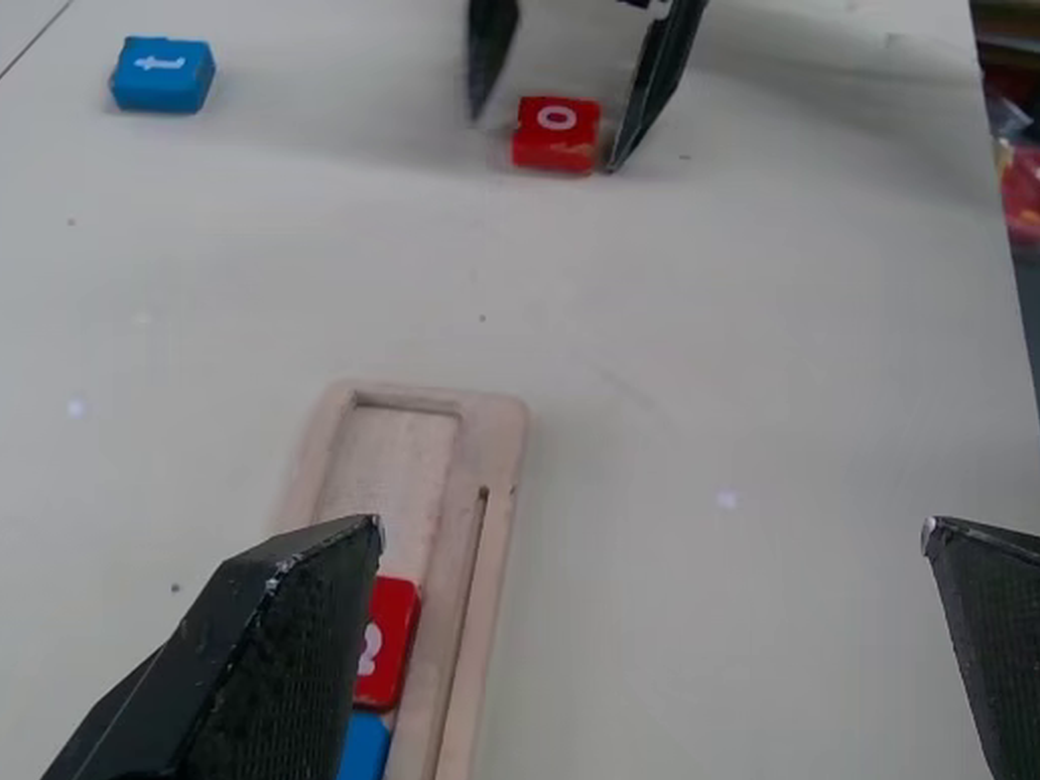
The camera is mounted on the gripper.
Query: How far should the jaws open to grab the red block near (557,132) in m? Return JSON.
Result: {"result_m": 0.029}
Query: closer one? the wooden tray / the red block near (557,132)
Return JSON.
Result: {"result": "wooden tray"}
Query: The red block near (557,132) and the wooden tray near (424,458): distance in m? Return JSON.
Result: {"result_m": 0.141}
